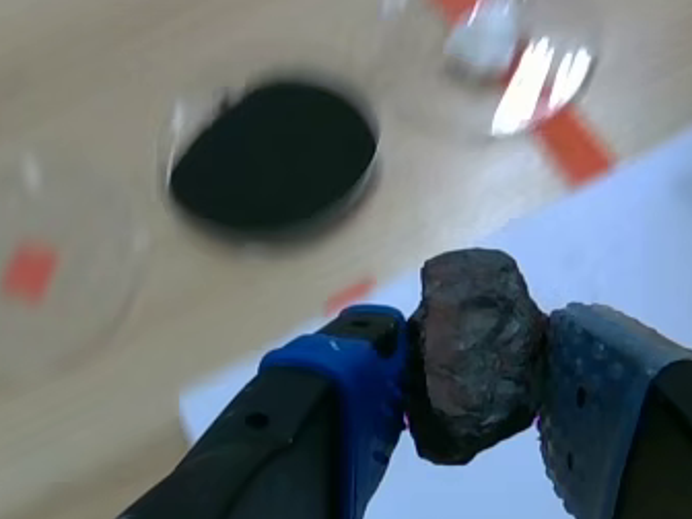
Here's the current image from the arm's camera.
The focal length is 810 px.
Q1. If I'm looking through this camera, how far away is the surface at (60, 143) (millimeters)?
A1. About 342mm

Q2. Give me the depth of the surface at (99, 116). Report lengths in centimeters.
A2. About 34.5cm

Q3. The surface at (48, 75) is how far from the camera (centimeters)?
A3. About 36.0cm

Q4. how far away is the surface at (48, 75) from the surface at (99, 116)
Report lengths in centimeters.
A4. About 3.6cm

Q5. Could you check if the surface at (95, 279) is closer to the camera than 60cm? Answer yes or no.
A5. Yes

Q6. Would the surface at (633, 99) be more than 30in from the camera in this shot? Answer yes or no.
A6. No

